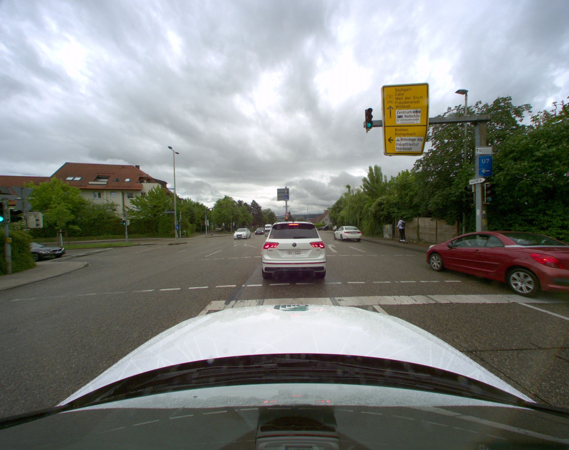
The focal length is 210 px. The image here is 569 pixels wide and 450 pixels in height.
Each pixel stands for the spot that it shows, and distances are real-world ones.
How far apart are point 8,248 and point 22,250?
1.61 m

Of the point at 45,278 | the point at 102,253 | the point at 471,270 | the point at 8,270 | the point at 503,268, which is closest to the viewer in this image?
the point at 503,268

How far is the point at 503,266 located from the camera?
4.95 m

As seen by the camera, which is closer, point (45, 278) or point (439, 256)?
point (439, 256)

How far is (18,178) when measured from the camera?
128ft

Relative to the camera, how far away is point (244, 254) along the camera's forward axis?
1175 centimetres

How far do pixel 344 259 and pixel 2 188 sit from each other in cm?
5754

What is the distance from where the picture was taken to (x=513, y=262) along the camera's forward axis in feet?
15.6

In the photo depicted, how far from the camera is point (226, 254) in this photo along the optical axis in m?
12.0

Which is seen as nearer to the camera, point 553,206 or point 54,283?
point 54,283

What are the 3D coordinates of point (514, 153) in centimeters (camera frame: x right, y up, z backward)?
(865, 266, -815)

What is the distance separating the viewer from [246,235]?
28.8 m

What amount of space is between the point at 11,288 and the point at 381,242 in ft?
65.2

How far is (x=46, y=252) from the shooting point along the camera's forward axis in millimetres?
16328

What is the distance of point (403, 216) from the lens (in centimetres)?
1619

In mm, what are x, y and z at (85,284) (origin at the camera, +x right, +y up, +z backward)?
(-6240, -1833, -6546)

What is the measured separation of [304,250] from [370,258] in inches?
207

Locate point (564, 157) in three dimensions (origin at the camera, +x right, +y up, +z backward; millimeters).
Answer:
(9192, 2168, -7093)

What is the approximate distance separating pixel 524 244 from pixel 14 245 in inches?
696

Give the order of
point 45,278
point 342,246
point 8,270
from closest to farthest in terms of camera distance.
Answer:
point 45,278, point 8,270, point 342,246

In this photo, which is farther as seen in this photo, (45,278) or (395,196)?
(395,196)

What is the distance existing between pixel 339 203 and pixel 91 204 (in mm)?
47769

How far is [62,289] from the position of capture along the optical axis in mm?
6103
